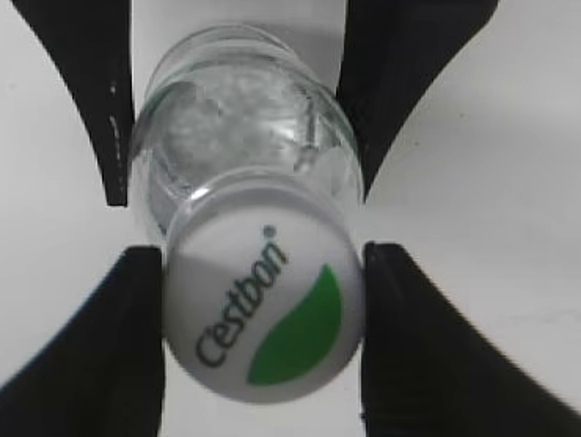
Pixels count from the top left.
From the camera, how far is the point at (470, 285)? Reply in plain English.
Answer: Maybe 311 mm.
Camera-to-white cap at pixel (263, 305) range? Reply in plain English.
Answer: Close to 114 mm.
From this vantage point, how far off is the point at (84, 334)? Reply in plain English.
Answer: Depth: 91 mm.
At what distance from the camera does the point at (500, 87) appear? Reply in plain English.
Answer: 287 mm or so.
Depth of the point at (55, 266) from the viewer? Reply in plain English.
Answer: About 289 mm from the camera.
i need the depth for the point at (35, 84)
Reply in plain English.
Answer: That's 267 mm.
